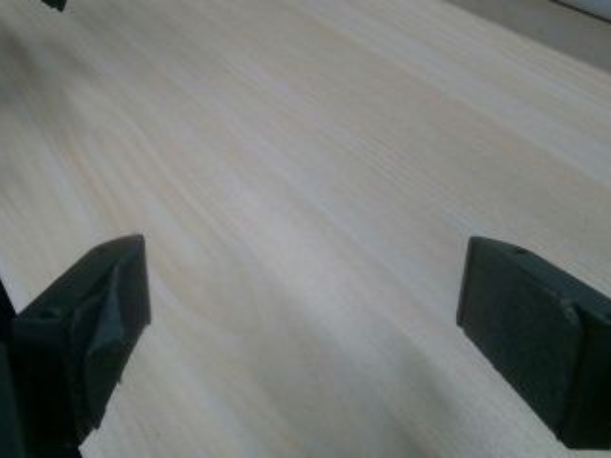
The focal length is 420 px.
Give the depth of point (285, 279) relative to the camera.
around 14.8 centimeters

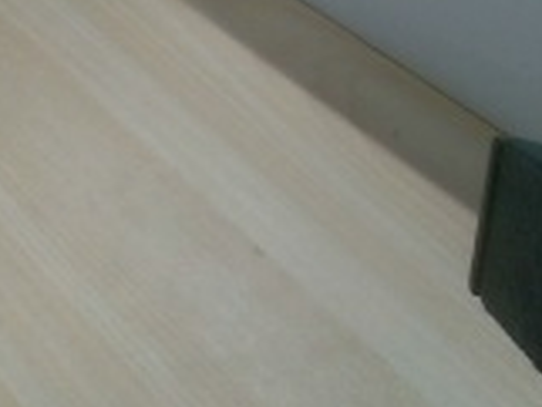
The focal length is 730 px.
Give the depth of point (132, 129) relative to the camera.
around 24.3 centimeters

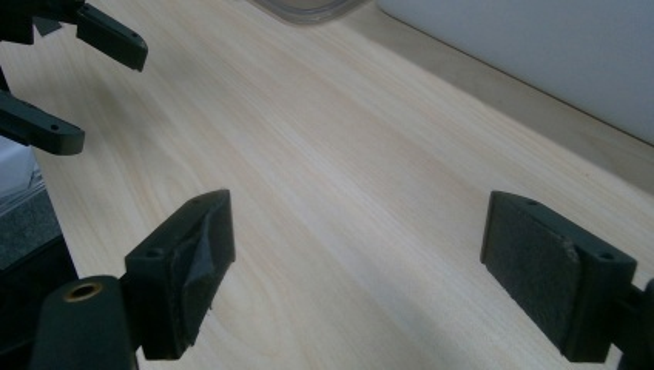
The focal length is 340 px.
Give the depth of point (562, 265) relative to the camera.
around 7.0 centimeters

